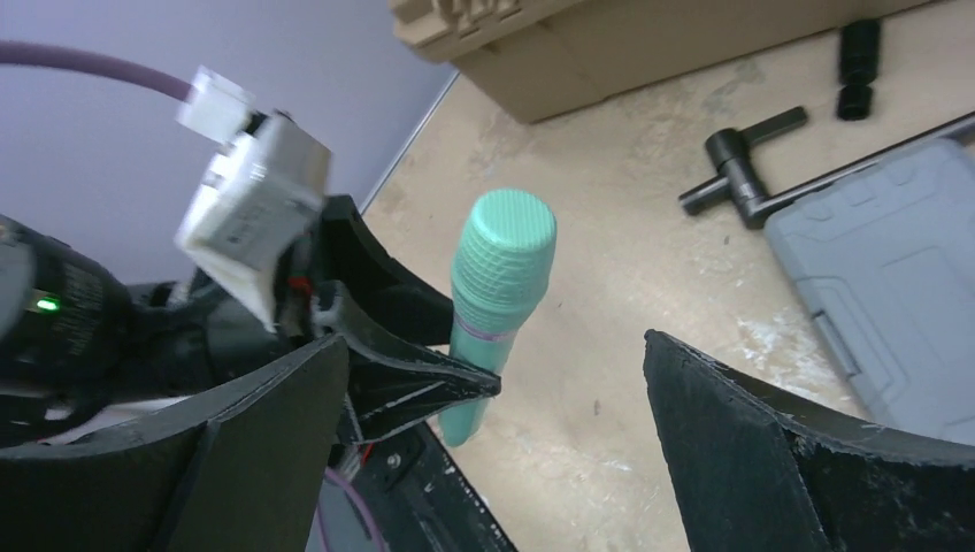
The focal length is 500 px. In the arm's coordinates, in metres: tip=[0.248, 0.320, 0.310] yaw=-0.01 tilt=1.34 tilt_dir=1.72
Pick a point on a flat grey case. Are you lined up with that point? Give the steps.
Flat grey case: at (898, 265)
Going straight down, the gripper lands at: (718, 470)
Gap right in the image ≈ 0.137 m
Gap up in the image ≈ 0.100 m
Image right, in the arm's axes = (cos(yaw), sin(yaw)) = (cos(-0.01), sin(-0.01)) = (1.000, -0.010)
Image up, in the arm's axes = (-sin(yaw), cos(yaw)) = (0.010, 1.000)
Move = gap right · image right + gap up · image up = 0.137 · (1.000, -0.010) + 0.100 · (0.010, 1.000) = (0.138, 0.099) m
Goal = tip + move = (0.248, 0.320) + (0.138, 0.099) = (0.386, 0.419) m
Distance to move = √(0.138² + 0.099²) = 0.170 m
Lined up (within 0.02 m)? 0.170 ≥ 0.02, so no
